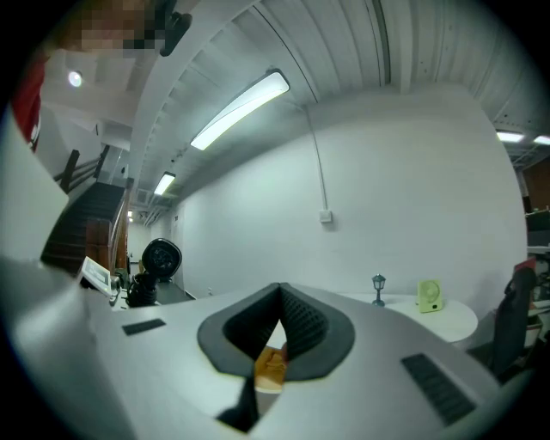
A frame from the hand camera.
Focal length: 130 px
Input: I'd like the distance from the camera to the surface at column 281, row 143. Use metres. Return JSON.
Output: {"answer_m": 1.31}
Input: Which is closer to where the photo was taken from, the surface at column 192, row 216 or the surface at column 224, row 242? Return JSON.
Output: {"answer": "surface at column 224, row 242"}
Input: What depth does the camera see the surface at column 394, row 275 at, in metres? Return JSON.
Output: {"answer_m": 0.66}
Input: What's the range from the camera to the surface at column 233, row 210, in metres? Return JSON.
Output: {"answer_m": 1.60}
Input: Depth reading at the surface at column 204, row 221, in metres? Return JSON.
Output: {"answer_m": 2.01}
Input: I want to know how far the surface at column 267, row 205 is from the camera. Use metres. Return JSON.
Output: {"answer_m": 1.31}
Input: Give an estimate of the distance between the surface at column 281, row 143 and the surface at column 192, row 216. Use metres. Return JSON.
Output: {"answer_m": 2.18}
